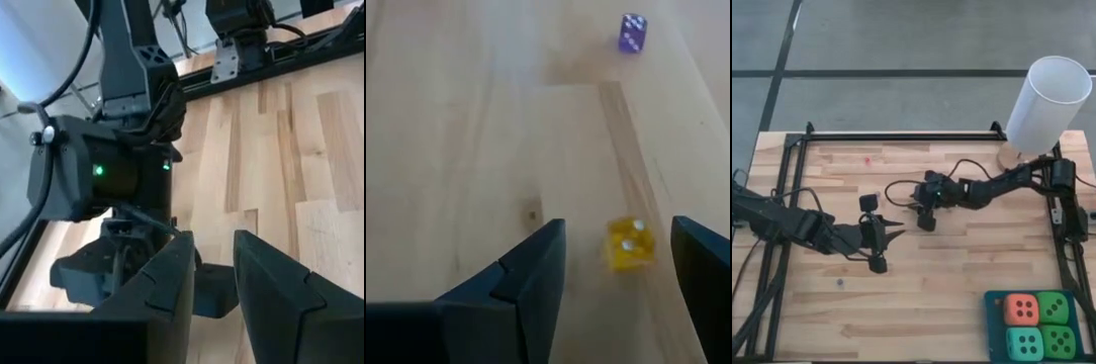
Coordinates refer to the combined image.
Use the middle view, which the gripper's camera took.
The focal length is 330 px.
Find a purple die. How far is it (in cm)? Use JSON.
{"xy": [633, 31], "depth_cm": 17.1}
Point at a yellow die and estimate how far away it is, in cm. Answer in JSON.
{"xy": [628, 246], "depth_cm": 11.3}
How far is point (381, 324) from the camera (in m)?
0.04
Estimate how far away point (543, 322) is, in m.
0.08
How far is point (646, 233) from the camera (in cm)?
11.5
